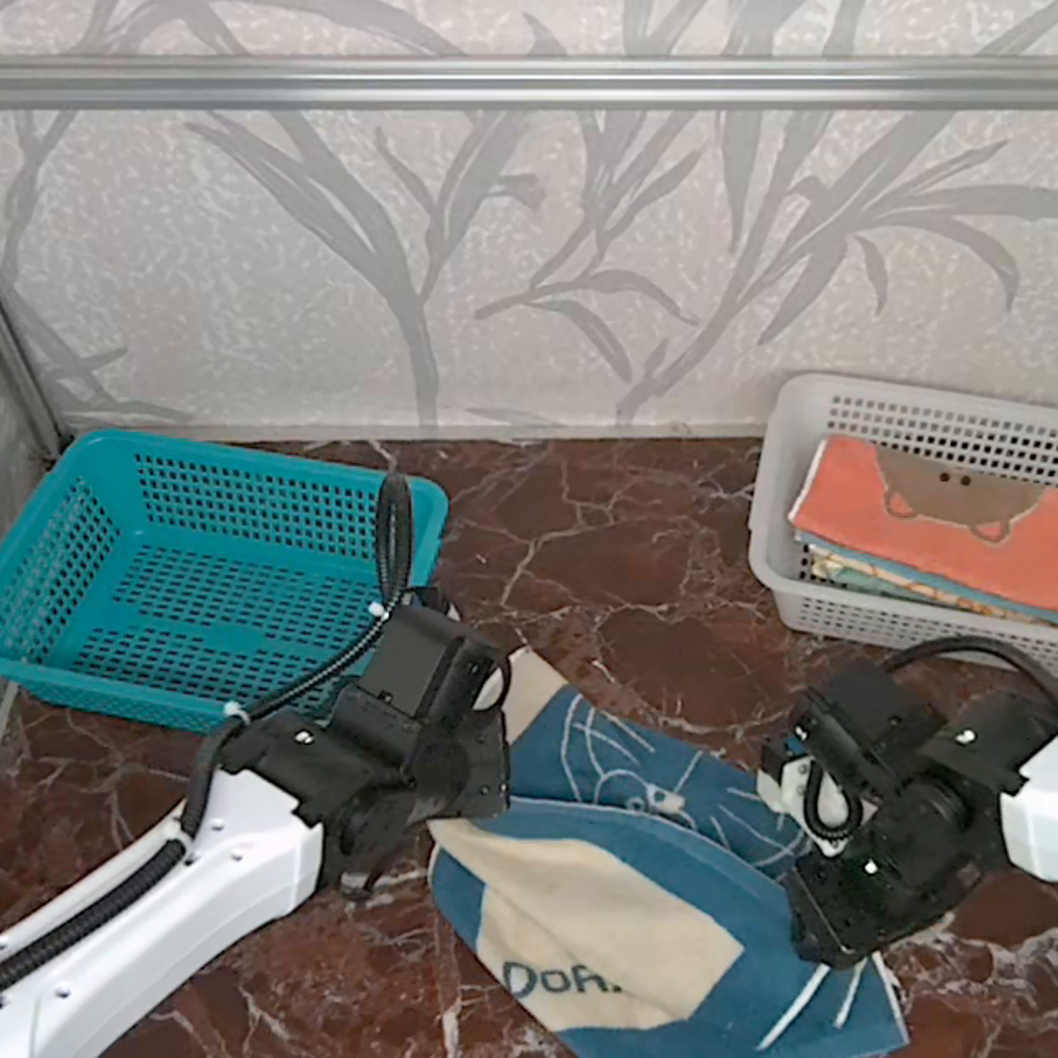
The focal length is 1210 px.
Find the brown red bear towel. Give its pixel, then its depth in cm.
(997, 521), 110.7 cm
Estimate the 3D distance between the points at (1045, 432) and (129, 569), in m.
0.867
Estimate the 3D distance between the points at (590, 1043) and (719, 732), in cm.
28.0
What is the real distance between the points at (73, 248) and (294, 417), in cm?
27.5
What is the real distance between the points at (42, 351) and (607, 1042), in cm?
84.7
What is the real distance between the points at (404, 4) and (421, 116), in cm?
9.7
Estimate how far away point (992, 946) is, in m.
0.910
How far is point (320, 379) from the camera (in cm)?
124.1
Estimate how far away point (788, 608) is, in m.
1.052
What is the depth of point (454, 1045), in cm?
86.2
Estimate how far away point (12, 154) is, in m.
1.040
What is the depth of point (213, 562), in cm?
114.7
